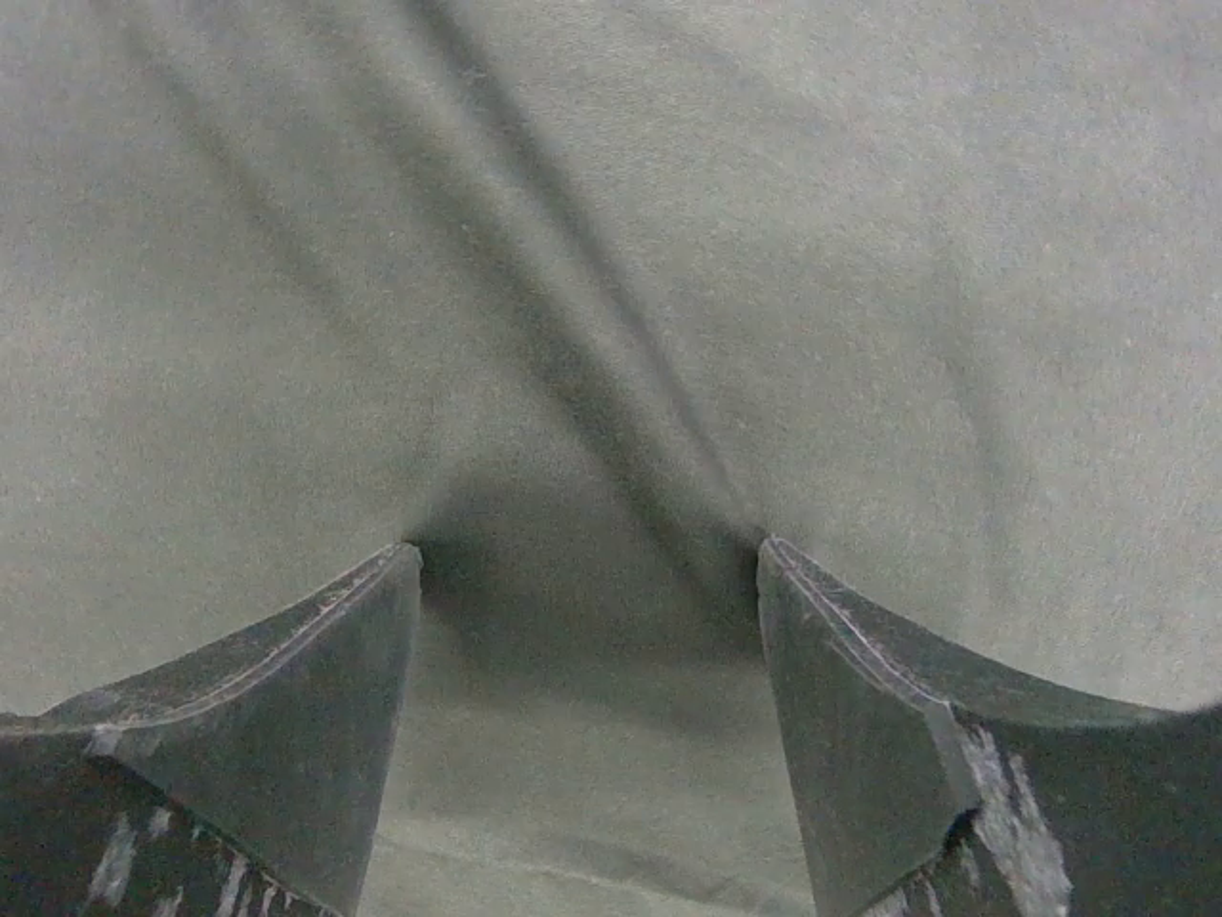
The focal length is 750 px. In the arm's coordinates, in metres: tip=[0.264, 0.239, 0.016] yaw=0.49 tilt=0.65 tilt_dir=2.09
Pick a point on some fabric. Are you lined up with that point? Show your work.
Fabric: at (579, 297)
Spot straight below the gripper: (586, 557)
Error right in the picture ≈ -0.001 m
Error up in the picture ≈ 0.051 m
Picture right, in the arm's axes = (cos(yaw), sin(yaw)) = (cos(0.49), sin(0.49)) = (0.882, 0.471)
Picture up, in the arm's axes = (-sin(yaw), cos(yaw)) = (-0.471, 0.882)
Move = error right × picture right + error up × picture up = -0.001 × (0.882, 0.471) + 0.051 × (-0.471, 0.882) = (-0.025, 0.045) m
Target = tip + move = (0.264, 0.239) + (-0.025, 0.045) = (0.239, 0.284) m
Length of the move = √((-0.025)² + 0.045²) = 0.051 m
Lined up (within 0.02 m)? 0.051 ≥ 0.02, so no
